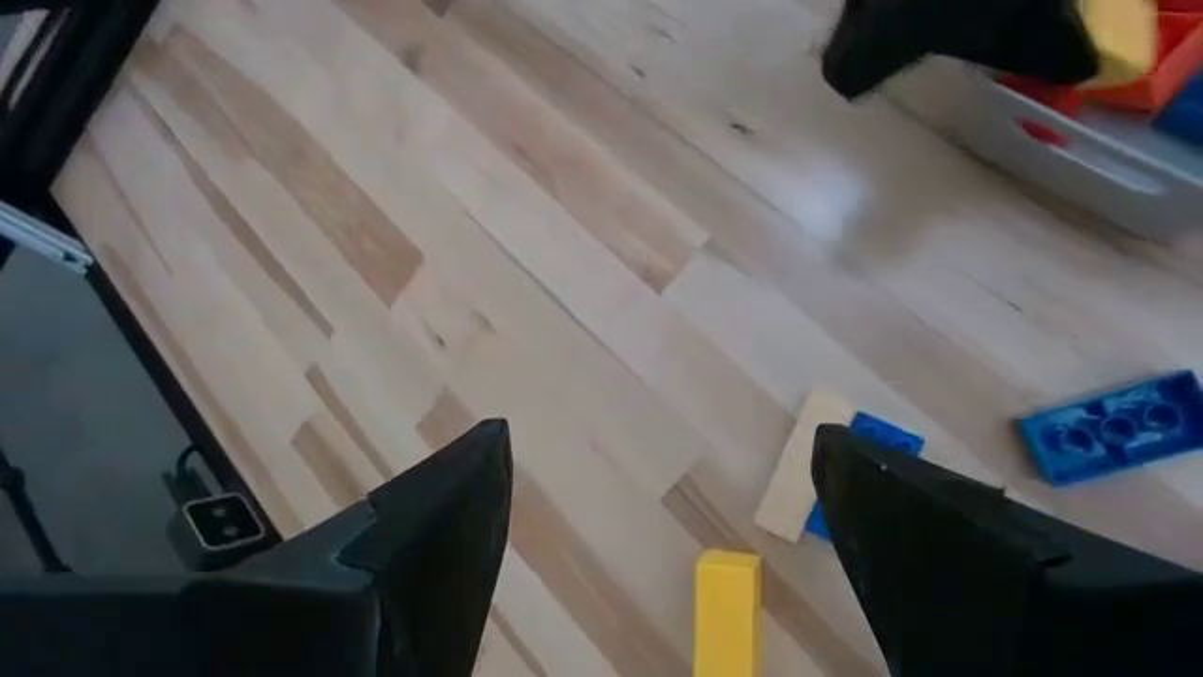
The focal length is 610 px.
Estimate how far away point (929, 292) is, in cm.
30.6
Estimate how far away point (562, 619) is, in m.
0.36
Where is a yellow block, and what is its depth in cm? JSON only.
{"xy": [724, 585], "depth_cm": 30.5}
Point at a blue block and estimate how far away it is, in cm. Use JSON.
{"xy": [1130, 425], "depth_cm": 25.5}
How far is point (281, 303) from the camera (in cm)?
47.0
